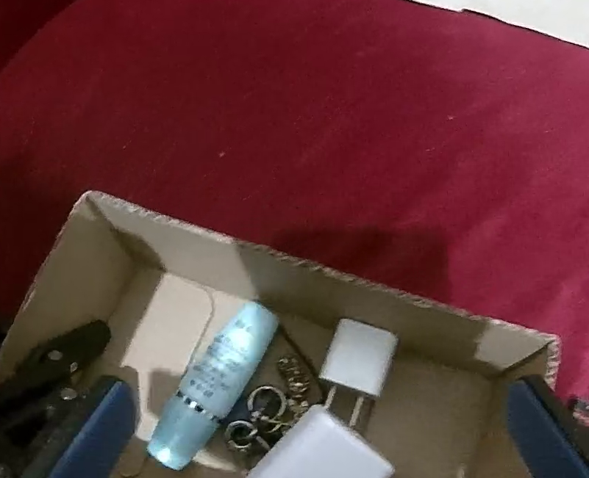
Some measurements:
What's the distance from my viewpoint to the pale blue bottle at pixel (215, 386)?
~7.6 in.
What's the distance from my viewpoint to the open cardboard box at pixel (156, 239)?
~8.2 in.
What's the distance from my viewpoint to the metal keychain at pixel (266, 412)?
~7.9 in.
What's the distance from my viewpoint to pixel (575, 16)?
~11.6 in.
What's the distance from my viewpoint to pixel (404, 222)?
~9.6 in.
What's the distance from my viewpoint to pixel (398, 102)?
~11.1 in.
